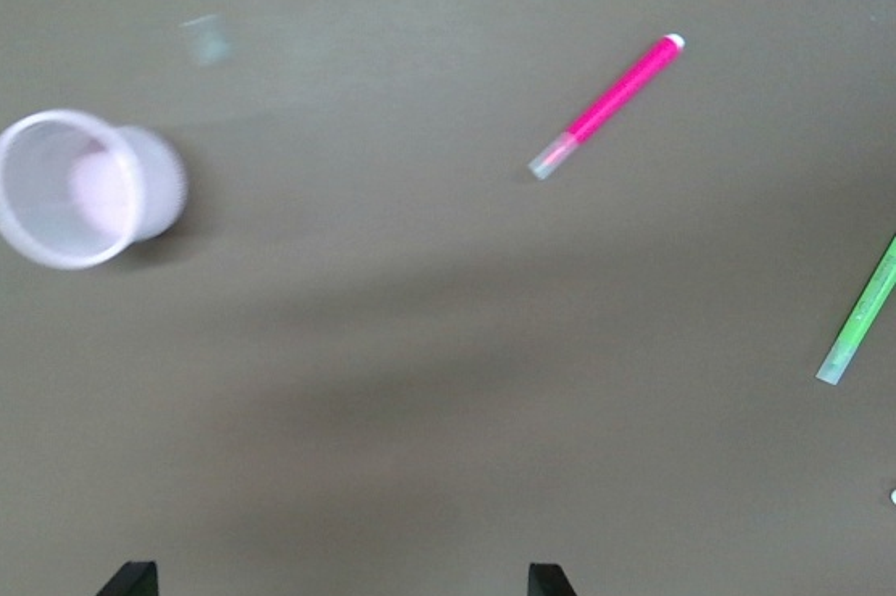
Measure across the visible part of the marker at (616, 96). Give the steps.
Physical size: about 13.4 cm
Edge pixels: (534, 175), (680, 36)
Size in pixels = sqrt((680 - 534)^2 + (175 - 36)^2) = 202 px
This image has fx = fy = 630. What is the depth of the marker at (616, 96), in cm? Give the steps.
Depth = focal length * physical size / size in pixels = 630 * 13.4 / 202 = 41.8 cm
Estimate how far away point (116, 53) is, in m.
0.433
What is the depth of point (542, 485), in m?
0.536
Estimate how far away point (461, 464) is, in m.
0.529
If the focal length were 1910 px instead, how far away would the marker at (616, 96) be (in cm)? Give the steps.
Depth = focal length * physical size / size in pixels = 1910 * 13.4 / 202 = 126.7 cm
